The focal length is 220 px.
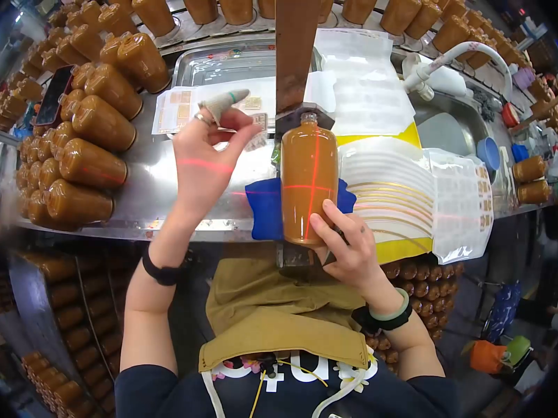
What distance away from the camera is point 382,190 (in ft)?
1.27

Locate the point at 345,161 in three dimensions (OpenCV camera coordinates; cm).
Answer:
(12.5, -8.7, 38.2)

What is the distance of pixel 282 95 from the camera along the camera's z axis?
10.27 inches

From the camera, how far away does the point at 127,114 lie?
385mm

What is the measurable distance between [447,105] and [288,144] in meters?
0.71

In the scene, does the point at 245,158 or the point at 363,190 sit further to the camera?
the point at 245,158

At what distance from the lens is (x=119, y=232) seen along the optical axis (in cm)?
39.5

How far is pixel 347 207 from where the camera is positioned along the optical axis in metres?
0.37

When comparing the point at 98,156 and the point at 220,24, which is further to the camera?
the point at 220,24

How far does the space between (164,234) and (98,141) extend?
0.29 metres

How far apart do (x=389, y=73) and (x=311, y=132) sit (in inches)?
14.43

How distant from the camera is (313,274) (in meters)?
0.48

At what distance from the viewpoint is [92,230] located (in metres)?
0.39

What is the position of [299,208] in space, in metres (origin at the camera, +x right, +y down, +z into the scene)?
(0.029, -0.001, 0.304)

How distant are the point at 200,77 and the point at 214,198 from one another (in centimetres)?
36.1

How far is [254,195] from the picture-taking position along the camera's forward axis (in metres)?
0.37

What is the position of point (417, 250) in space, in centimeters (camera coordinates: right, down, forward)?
(30.4, 9.3, 39.3)

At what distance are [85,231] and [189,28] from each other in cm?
63.0

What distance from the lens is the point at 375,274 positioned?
0.29m

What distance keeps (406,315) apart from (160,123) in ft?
2.00
